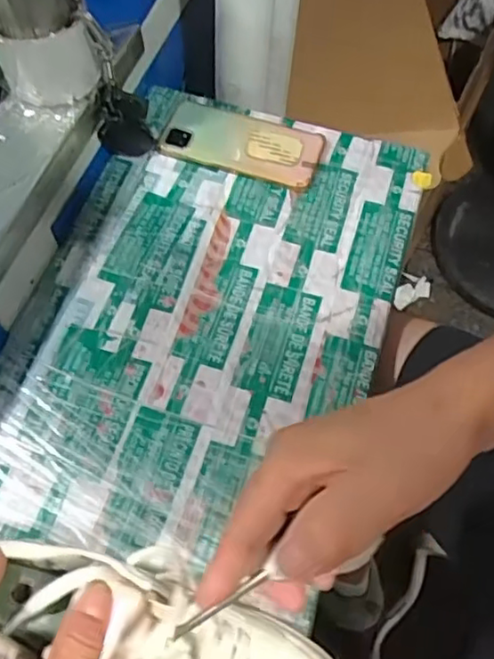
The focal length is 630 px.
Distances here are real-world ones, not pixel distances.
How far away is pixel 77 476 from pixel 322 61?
1004 mm

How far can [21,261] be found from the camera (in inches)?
23.01

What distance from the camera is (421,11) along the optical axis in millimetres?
1122

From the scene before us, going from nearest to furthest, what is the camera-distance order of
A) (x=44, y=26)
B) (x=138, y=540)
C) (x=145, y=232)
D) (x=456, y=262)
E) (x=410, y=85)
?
(x=138, y=540) < (x=44, y=26) < (x=145, y=232) < (x=410, y=85) < (x=456, y=262)

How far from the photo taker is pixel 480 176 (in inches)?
56.60

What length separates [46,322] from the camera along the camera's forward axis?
573 mm

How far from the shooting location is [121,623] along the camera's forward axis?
363 mm

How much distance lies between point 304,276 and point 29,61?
307mm

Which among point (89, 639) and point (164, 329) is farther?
point (164, 329)

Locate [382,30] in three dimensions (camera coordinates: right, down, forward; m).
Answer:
(0.253, -0.559, 1.161)

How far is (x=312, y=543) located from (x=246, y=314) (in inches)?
13.39

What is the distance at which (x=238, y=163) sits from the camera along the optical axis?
25.70 inches

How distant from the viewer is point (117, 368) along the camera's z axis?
0.555 meters

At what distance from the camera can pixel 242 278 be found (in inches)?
23.55

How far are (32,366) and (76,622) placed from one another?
0.269 m

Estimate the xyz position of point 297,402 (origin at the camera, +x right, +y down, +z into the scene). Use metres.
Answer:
(0.043, 0.061, 0.539)

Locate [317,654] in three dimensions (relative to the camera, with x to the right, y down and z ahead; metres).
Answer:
(0.046, 0.209, 0.414)

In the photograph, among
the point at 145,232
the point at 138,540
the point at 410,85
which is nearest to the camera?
the point at 138,540

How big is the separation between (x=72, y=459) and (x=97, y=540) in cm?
6.8

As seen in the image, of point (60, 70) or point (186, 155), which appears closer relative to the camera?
point (60, 70)

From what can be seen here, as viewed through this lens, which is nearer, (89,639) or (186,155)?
(89,639)

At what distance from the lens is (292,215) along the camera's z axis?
62.7 cm

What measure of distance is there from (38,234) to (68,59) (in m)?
0.157
